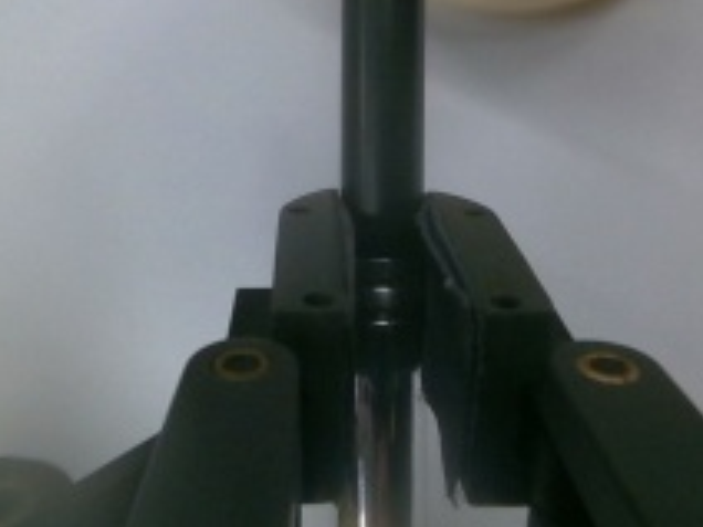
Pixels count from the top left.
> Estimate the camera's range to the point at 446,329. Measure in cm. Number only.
8.1
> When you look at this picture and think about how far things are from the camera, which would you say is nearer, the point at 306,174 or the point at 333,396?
point at 333,396
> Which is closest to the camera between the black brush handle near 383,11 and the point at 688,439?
point at 688,439
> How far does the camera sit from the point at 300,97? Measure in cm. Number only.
21.3
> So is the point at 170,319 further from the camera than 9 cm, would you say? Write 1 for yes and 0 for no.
1
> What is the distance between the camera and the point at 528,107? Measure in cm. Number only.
19.6
